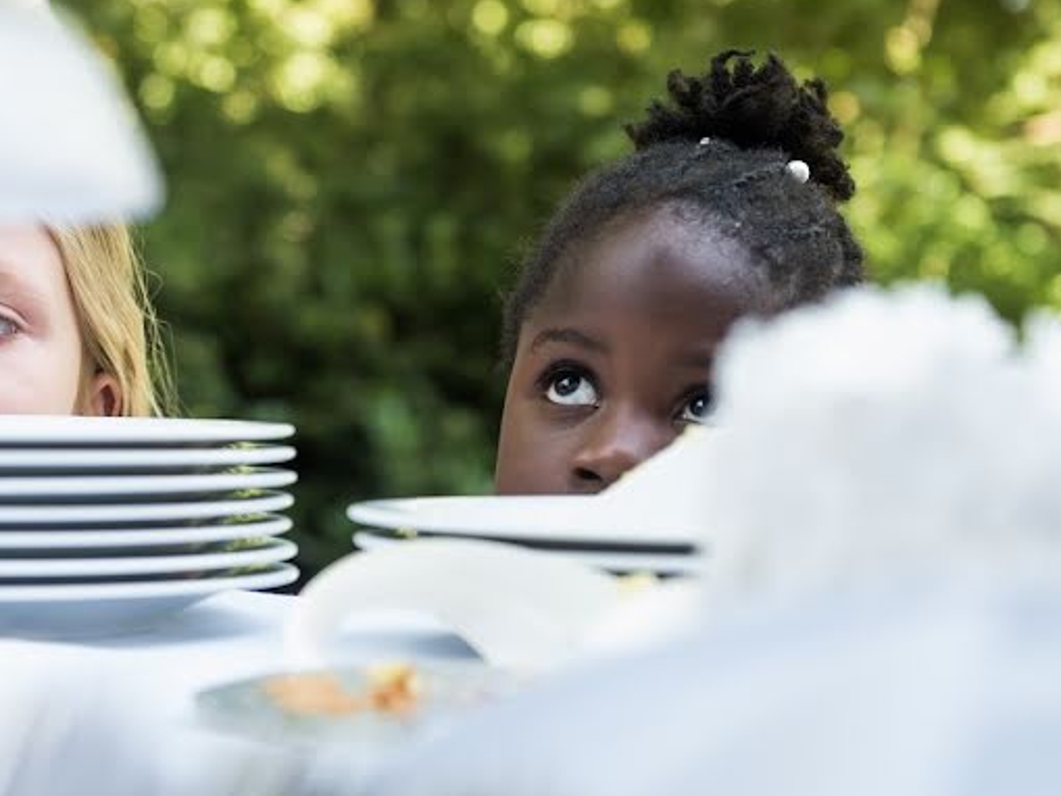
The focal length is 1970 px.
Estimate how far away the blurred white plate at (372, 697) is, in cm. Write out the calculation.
Endpoints: (195, 708), (512, 684)
True span ≈ 8.8 cm
Apparent span = √((512 − 195)² + (708 − 684)²) = 318 px
Distance from the camera = focal length × true span ÷ apparent span = 1970 × 8.8 ÷ 318 = 54.5 cm
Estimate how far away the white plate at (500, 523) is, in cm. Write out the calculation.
Endpoints: (349, 523), (693, 534)
True span ≈ 14.6 cm
Apparent span = √((693 − 349)² + (534 − 523)²) = 344 px
Distance from the camera = focal length × true span ÷ apparent span = 1970 × 14.6 ÷ 344 = 83.6 cm
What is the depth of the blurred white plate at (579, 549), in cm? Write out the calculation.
Endpoints: (353, 544), (699, 560)
True span ≈ 13.3 cm
Apparent span = √((699 − 353)² + (560 − 544)²) = 346 px
Distance from the camera = focal length × true span ÷ apparent span = 1970 × 13.3 ÷ 346 = 75.7 cm
